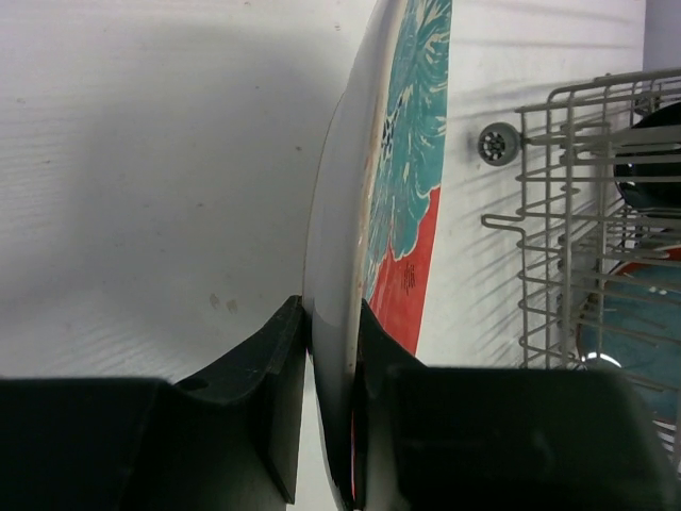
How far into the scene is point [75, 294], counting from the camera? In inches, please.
about 6.7 in

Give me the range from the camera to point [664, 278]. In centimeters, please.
about 45.1 cm

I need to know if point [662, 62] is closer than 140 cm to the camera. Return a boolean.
true

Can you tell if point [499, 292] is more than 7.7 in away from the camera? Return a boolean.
true

